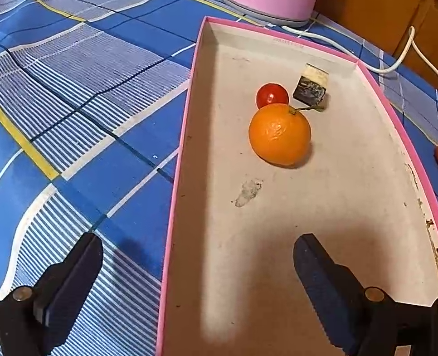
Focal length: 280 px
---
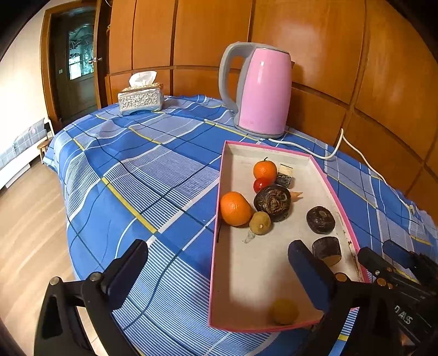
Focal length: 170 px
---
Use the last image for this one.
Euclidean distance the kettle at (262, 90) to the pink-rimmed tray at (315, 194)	10.0 inches.
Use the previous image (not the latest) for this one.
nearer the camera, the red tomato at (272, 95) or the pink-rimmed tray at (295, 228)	The pink-rimmed tray.
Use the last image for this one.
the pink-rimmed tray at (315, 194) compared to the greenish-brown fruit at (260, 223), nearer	The greenish-brown fruit.
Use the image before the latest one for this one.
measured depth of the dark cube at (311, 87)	8.6 inches.
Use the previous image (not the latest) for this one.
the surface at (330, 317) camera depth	3.0 inches.
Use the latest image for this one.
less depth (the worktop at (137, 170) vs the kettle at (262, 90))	The worktop.
